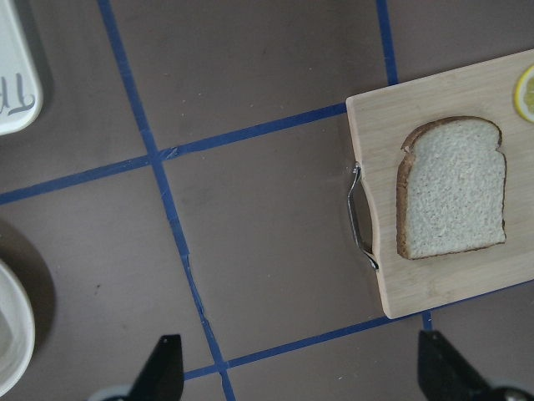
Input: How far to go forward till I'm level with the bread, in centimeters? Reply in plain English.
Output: About 22.6 centimetres.
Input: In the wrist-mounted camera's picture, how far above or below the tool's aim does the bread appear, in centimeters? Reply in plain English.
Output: About 5.8 centimetres up.
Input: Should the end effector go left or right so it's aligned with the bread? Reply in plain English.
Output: Right, as far as I can tell.
